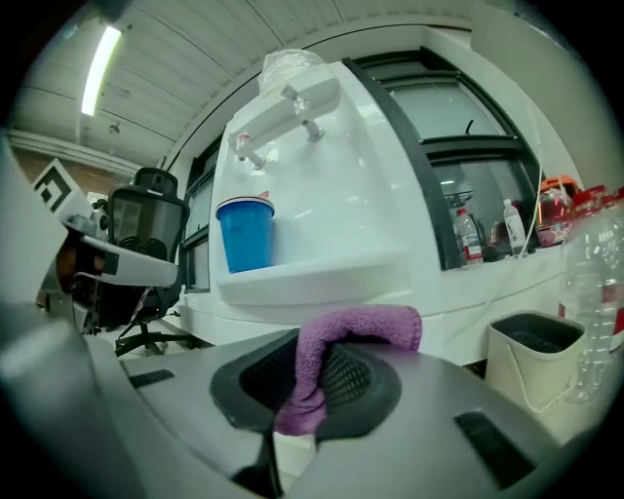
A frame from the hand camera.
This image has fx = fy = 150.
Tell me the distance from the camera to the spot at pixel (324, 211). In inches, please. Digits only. 6.6
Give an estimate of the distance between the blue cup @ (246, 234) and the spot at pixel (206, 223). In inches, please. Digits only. 67.4
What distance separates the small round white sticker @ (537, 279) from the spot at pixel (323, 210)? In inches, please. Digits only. Not in view
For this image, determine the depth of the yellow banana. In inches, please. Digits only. Yellow banana not found
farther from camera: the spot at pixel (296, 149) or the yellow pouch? Yellow pouch not visible
